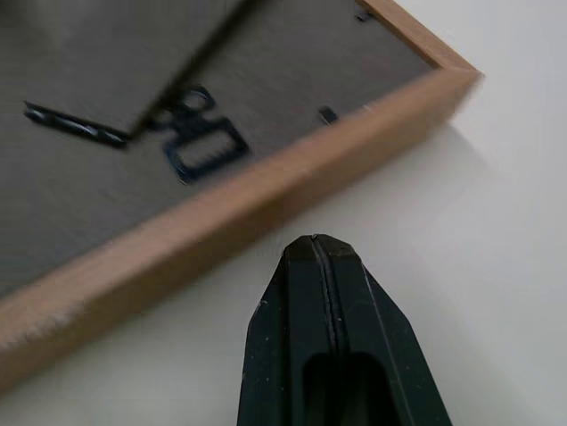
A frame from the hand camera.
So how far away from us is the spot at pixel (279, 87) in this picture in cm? 11.5
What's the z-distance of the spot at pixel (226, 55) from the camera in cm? 12.5
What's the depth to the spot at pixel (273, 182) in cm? 9.9
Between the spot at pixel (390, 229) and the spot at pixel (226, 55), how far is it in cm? 8.2
